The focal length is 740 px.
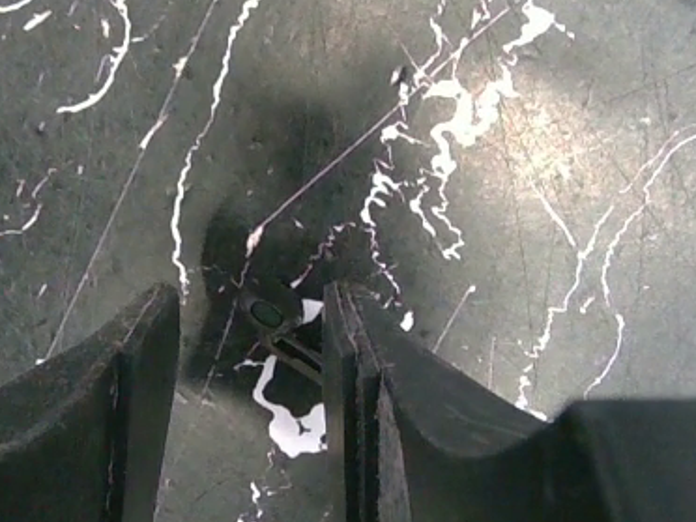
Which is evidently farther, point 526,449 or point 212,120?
point 212,120

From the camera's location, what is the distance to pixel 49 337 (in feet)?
0.577

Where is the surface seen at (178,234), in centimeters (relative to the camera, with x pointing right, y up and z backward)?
(-4.0, 0.6, -16.9)

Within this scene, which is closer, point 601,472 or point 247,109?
point 601,472

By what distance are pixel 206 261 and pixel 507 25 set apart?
8.5cm

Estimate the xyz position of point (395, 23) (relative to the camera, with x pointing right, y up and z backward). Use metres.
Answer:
(0.010, 0.051, -0.157)

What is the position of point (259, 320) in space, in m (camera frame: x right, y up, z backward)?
(-0.021, -0.014, -0.173)

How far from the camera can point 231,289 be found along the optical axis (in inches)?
6.75

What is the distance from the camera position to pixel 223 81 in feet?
0.529

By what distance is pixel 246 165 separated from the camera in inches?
6.50

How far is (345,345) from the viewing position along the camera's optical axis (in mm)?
111

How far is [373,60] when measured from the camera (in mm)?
159

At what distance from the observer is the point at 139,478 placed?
10.6cm

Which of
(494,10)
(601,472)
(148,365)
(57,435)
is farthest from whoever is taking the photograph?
(494,10)

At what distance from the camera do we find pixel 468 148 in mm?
162

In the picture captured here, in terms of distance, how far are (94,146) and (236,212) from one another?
0.120ft

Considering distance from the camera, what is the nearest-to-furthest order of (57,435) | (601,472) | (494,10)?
(601,472) < (57,435) < (494,10)

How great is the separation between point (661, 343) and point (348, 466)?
3.71 inches

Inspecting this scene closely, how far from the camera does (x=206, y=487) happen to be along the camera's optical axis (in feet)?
0.599

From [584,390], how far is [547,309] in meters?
0.021

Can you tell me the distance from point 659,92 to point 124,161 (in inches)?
4.66

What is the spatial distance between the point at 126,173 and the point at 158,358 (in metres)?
0.059

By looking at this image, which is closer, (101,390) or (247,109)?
(101,390)
